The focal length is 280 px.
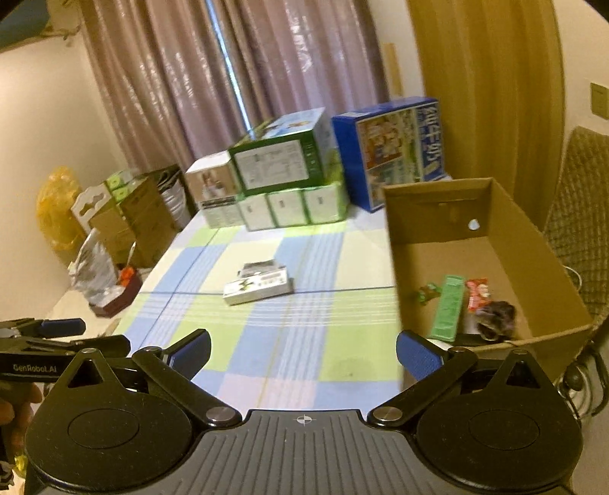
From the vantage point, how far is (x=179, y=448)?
0.141 feet

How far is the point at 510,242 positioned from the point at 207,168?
0.68m

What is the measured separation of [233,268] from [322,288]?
225 mm

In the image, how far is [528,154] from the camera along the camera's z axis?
646mm

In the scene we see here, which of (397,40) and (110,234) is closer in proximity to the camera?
(397,40)

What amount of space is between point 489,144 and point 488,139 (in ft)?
0.05

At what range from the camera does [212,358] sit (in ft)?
1.45

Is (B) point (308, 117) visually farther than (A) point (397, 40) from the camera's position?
No

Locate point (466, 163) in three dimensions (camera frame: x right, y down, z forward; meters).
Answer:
(0.491, -0.303, 0.720)

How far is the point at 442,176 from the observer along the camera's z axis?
709mm

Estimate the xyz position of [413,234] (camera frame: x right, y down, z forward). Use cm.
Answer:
(21.2, -5.7, 52.0)

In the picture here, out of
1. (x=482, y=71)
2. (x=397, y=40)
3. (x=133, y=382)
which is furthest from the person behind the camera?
(x=397, y=40)

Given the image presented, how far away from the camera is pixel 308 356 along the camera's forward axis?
406 millimetres

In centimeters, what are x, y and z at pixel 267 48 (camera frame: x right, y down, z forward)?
(-19.8, -116.4, 121.5)

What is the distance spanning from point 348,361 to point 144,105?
6.529 feet

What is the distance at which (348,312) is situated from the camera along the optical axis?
454 millimetres

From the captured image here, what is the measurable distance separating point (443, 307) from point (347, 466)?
0.34 m

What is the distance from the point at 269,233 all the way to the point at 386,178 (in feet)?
1.03

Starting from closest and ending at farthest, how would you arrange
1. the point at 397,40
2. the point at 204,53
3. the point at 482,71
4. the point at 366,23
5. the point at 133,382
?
1. the point at 133,382
2. the point at 482,71
3. the point at 397,40
4. the point at 366,23
5. the point at 204,53

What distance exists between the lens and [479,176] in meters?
0.74

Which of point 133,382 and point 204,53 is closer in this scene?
point 133,382

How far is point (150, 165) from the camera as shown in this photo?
1.80 meters

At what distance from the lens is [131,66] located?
1284 mm
